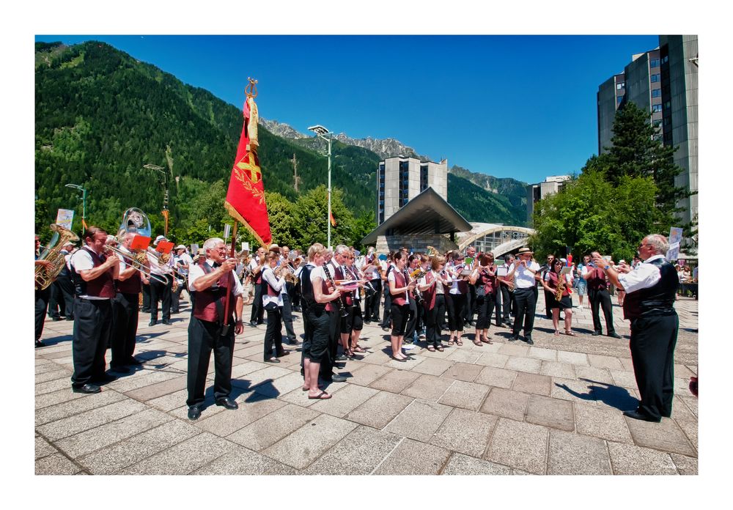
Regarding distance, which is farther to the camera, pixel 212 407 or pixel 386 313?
pixel 386 313

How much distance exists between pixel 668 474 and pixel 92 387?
20.7 ft

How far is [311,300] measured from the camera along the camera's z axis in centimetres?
448

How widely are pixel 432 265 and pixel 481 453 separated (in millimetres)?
3969

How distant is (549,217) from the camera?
32.2 metres

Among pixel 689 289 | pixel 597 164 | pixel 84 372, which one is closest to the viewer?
pixel 84 372

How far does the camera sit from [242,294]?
433cm

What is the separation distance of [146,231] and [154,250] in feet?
4.50

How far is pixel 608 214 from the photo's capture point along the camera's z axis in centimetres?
2784

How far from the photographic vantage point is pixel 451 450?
3.27m

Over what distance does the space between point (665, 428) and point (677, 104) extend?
187 ft

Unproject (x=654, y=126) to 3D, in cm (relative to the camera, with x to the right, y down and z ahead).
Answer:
(2865, -1278, 3481)

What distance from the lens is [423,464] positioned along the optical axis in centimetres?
304

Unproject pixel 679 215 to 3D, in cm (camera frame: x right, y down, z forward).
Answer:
(4088, -512, 4572)

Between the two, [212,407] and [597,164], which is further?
[597,164]

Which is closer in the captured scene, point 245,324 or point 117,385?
point 117,385

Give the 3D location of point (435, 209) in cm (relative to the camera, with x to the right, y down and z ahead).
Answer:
(663, -436, 3391)

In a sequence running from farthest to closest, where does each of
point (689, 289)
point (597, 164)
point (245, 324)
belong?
point (597, 164)
point (689, 289)
point (245, 324)

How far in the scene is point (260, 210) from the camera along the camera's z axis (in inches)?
212

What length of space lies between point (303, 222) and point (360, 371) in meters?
41.4

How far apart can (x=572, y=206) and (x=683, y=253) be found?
1507cm

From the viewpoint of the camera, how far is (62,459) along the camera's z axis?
3.02m

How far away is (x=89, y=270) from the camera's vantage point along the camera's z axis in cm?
448
